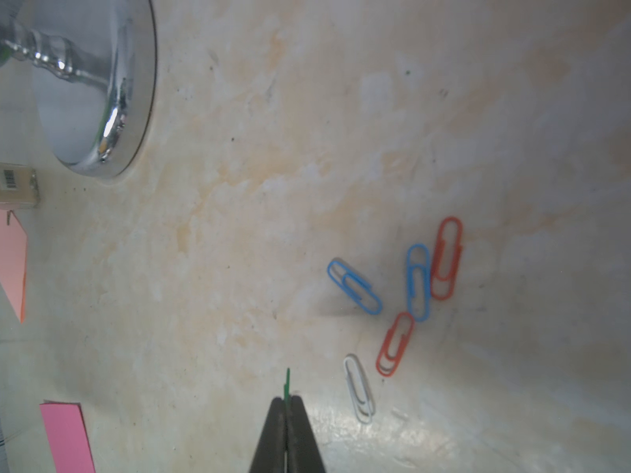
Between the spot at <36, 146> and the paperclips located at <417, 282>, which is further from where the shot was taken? The spot at <36, 146>
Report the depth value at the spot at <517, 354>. Approx. 0.094 meters
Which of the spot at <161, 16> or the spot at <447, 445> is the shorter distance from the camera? The spot at <447, 445>
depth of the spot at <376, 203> Approx. 0.112 meters
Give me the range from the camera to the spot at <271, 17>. Approx. 0.130 meters
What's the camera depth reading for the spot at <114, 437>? Approx. 0.238 meters
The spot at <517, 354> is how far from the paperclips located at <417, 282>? Approx. 0.036 meters
